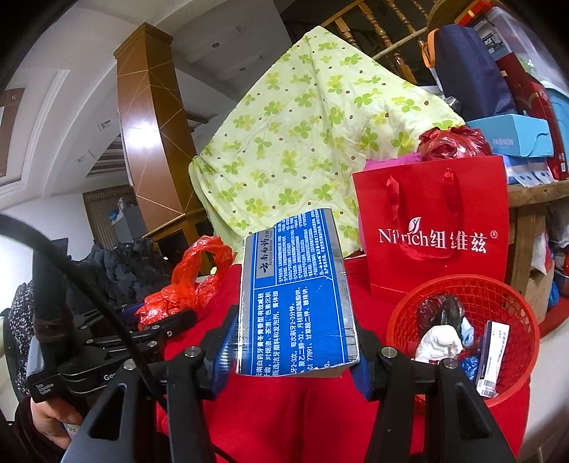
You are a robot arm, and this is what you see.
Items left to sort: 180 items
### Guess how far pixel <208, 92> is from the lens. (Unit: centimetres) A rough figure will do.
approximately 259cm

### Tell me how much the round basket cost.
I can't tell what the basket cost from the photo.

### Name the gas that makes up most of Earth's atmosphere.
Nitrogen

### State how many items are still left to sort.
There are 180 items left to sort.

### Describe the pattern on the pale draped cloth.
It has a pattern of green leaves or flowers on a pale background.

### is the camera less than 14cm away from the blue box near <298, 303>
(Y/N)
Y

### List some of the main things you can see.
A shopping bag, a round basket, a patterned cloth, plastic bags and a container with a blue label.

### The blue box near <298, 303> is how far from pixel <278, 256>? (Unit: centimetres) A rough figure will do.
approximately 3cm

